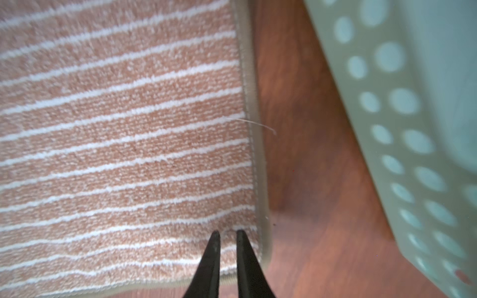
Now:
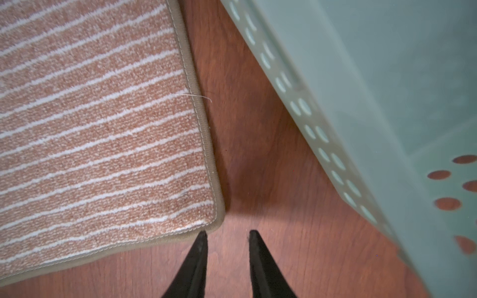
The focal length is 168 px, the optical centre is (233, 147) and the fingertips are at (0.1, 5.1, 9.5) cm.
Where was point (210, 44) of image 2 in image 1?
[279, 59]
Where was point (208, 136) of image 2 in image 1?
[263, 172]
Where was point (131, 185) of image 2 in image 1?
[159, 220]
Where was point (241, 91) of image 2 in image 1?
[308, 123]
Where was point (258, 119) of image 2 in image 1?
[322, 157]
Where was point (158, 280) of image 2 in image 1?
out of view
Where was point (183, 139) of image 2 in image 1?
[231, 174]
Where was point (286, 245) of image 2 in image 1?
[328, 290]
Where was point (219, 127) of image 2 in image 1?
[275, 161]
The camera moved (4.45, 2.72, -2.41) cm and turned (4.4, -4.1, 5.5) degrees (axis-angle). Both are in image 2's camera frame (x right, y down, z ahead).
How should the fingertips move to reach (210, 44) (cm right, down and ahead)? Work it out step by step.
Same point in image 1: (279, 59)
Lens distortion: small
Corrected for the turn = (279, 59) rotated by (-4.4, 4.1, -5.5) degrees = (282, 69)
Parallax in x = 282 - 210 = 72 px
Pixels from centre = 282 - 233 = 49 px
Depth = (focal length * move right - pixels from centre * move ahead) / parallax = (168 * 4.45 - 49 * (-2.41)) / 72 = (747.6 - (-118.09)) / 72 = 865.69 / 72 = 12.0 cm
Right of the camera ≈ -1.6 cm
Down from the camera ≈ -6.9 cm
Offset = (right, down, depth) - fingertips = (-1.6, -6.9, 12.0) - (0.1, 5.1, 9.5) = (-1.7, -12.0, 2.5) cm
If I closed now, would that point be between the fingertips? no
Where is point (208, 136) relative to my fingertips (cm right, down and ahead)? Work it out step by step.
Same point in image 1: (263, 172)
Lens distortion: small
Corrected for the turn = (263, 172) rotated by (-4.4, 4.1, -5.5) degrees = (279, 182)
Parallax in x = 279 - 208 = 71 px
Pixels from centre = 279 - 233 = 46 px
Depth = (focal length * move right - pixels from centre * move ahead) / parallax = (168 * 4.45 - 46 * (-2.41)) / 71 = (747.6 - (-110.86)) / 71 = 858.46 / 71 = 12.1 cm
Right of the camera = (x - centre x) * depth / focal length = (208 - 233) * 12.1 / 168 = -1.8 cm
Down from the camera = (y - centre y) * depth / focal length = (136 - 147) * 12.1 / 168 = -0.8 cm
Offset = (right, down, depth) - fingertips = (-1.8, -0.8, 12.1) - (0.1, 5.1, 9.5) = (-1.9, -5.9, 2.6) cm
If I closed now, would that point be between the fingertips? no
